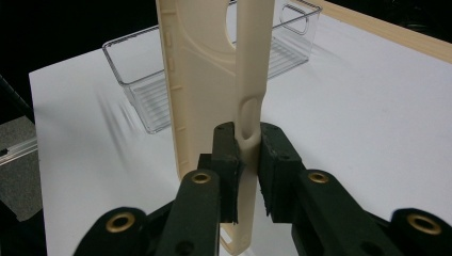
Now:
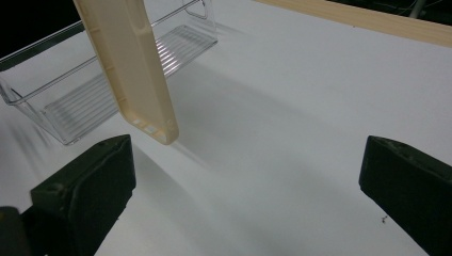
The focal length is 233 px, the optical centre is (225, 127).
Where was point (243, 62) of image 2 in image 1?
[337, 87]
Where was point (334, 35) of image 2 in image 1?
[447, 78]
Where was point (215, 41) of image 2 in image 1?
[307, 59]
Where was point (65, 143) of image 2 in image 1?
[149, 130]
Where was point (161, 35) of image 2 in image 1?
hidden
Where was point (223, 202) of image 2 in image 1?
hidden
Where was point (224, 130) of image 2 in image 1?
[315, 157]
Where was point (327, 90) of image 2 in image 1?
[440, 139]
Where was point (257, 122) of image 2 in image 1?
[353, 156]
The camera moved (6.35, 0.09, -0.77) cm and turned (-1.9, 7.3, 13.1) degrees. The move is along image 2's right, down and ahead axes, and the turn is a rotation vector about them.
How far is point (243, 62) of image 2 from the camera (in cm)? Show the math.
In image 1: (337, 87)
Lens distortion: small
Without the rotation = (337, 87) rotated by (1.9, -7.3, -13.1) degrees = (291, 61)
Parallax in x = 291 - 243 = 48 px
Pixels from centre = 291 - 225 = 66 px
Depth = (focal length · move right - pixels from centre · move ahead) / parallax = (233 · 6.35 - 66 · (-0.77)) / 48 = (1479.55 - (-50.82)) / 48 = 1530.37 / 48 = 31.9 cm
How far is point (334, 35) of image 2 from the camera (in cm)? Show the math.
In image 1: (447, 78)
Lens distortion: small
Without the rotation = (447, 78) rotated by (1.9, -7.3, -13.1) degrees = (383, 34)
Parallax in x = 383 - 334 = 49 px
Pixels from centre = 383 - 225 = 158 px
Depth = (focal length · move right - pixels from centre · move ahead) / parallax = (233 · 6.35 - 158 · (-0.77)) / 49 = (1479.55 - (-121.66)) / 49 = 1601.21 / 49 = 32.7 cm
